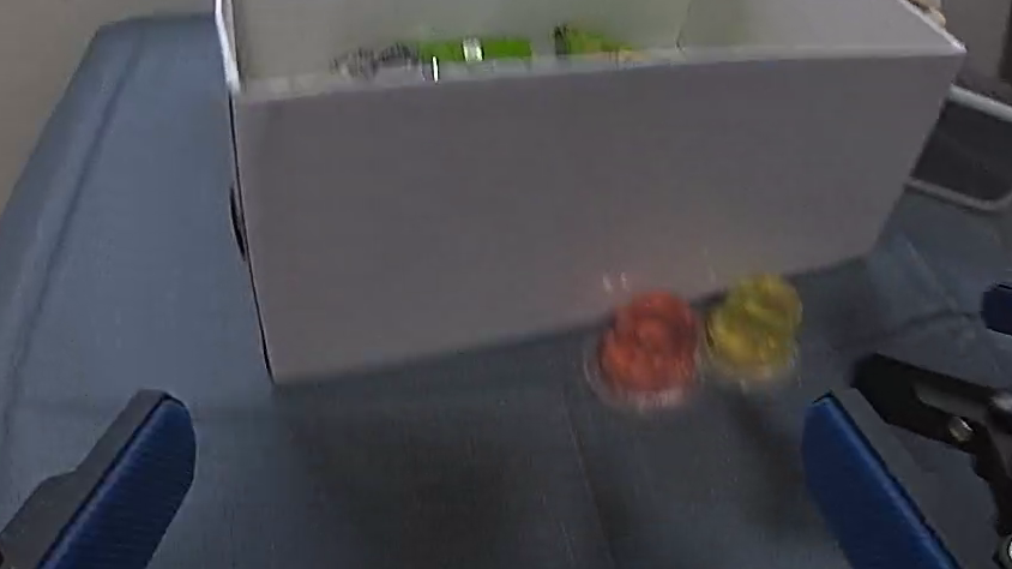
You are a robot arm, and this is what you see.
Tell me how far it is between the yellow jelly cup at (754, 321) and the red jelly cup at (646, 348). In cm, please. About 5 centimeters
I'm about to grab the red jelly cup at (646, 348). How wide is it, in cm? About 4 centimeters
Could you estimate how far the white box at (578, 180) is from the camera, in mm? About 229 millimeters
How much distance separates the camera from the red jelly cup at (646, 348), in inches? About 10 inches
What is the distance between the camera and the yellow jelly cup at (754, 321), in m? About 0.26 meters
